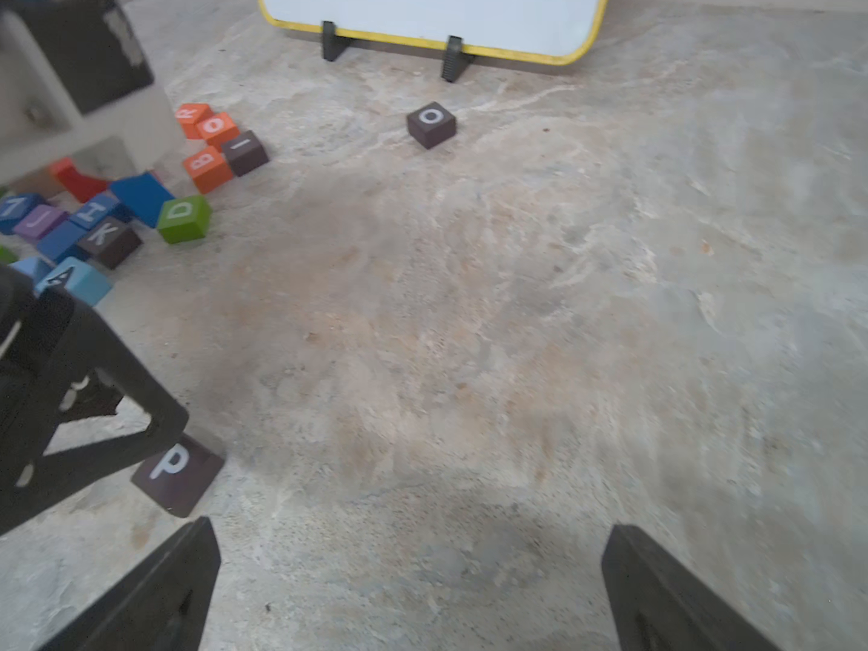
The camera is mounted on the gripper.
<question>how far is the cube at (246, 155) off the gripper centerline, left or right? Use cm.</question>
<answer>left by 14.0 cm</answer>
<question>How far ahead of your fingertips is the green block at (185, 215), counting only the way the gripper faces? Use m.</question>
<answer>approx. 0.240 m</answer>
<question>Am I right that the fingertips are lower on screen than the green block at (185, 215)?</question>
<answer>yes</answer>
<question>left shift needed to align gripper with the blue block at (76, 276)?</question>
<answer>yes</answer>
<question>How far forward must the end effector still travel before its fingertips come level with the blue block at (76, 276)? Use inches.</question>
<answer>approx. 7.7 in</answer>
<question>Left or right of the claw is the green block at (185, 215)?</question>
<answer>left</answer>
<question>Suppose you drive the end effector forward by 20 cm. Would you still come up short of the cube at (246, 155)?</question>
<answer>yes</answer>
